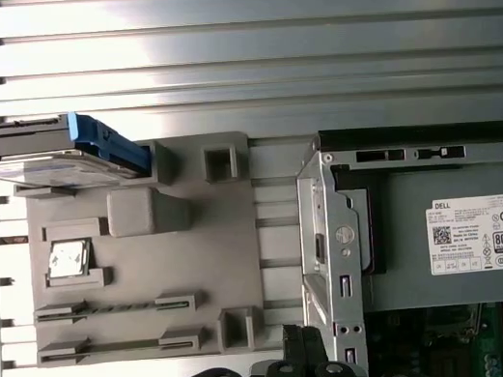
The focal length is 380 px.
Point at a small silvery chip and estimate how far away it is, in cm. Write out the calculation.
Position in the image: (69, 255)
Edges: (49, 259), (87, 259)
Span in the image = 87 − 49 = 38 px
Actual span ≈ 3.5 cm
Depth = focal length × actual span ÷ span in the image = 380 × 3.5 ÷ 38 = 35.0 cm
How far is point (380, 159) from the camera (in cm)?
21.0
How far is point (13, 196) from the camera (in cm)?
37.4
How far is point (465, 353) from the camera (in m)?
0.353
